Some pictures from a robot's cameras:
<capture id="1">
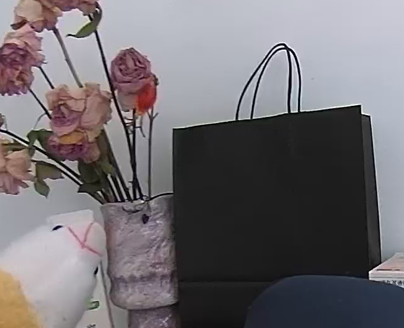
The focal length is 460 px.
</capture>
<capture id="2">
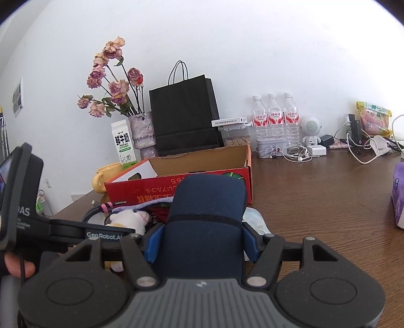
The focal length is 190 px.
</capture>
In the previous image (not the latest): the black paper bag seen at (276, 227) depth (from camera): 21.3 inches
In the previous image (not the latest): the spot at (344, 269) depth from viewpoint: 19.4 inches
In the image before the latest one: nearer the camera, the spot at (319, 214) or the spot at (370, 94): the spot at (319, 214)
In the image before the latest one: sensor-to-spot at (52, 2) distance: 18.4 inches
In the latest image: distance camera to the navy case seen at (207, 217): 5.1 inches
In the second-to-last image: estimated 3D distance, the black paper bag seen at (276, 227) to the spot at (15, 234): 24.0 inches
